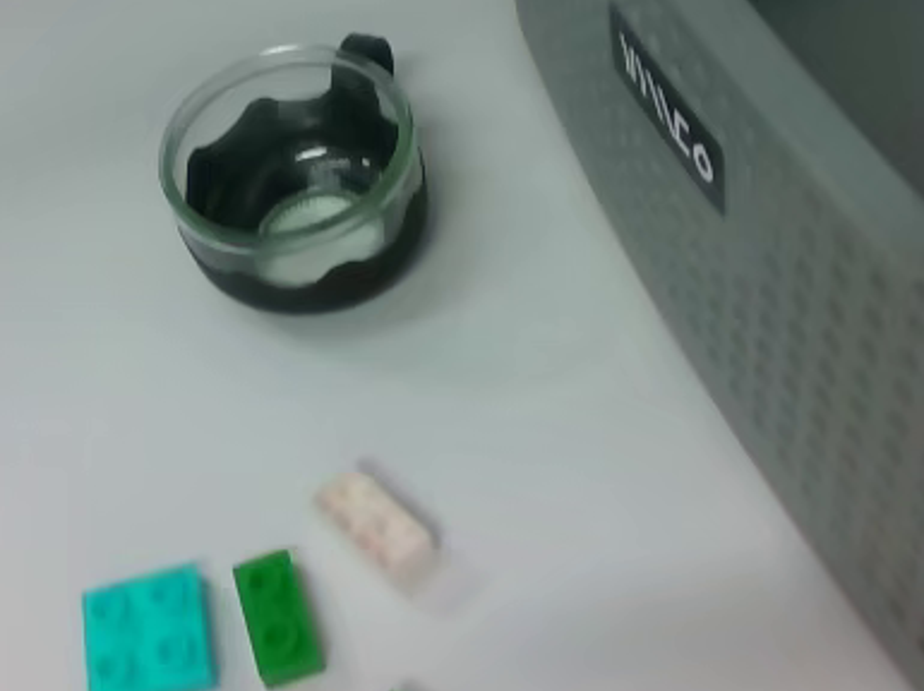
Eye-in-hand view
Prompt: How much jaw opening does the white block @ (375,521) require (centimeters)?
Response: 1.6 cm.

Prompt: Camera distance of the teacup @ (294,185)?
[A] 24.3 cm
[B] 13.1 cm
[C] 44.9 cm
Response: [C] 44.9 cm

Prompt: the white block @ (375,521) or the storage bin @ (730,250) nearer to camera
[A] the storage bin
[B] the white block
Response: [A] the storage bin

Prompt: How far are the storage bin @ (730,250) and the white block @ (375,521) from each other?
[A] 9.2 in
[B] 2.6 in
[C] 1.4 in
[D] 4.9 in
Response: [D] 4.9 in

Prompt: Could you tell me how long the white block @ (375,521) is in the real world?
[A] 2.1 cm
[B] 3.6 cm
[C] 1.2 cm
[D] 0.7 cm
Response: [B] 3.6 cm

